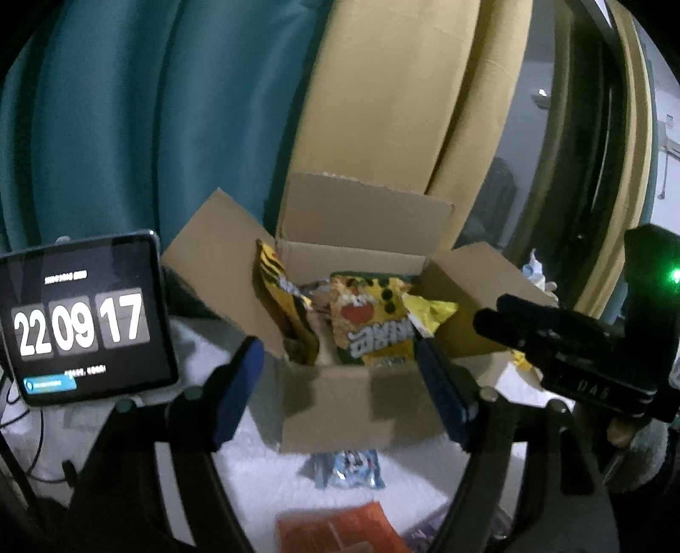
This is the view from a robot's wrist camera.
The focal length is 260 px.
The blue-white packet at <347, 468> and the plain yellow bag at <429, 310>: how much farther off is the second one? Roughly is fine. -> 0.13m.
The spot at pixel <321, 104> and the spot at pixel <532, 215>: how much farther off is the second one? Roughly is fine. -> 0.61m.
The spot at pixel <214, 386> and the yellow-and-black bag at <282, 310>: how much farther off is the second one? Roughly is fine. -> 0.17m.
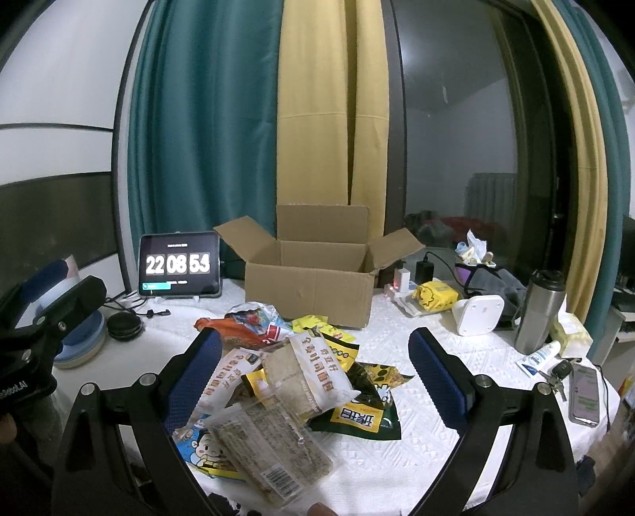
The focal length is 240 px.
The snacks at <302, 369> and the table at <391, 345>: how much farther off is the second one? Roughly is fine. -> 0.16m.
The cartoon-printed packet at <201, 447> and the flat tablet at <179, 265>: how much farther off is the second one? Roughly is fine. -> 0.41m.
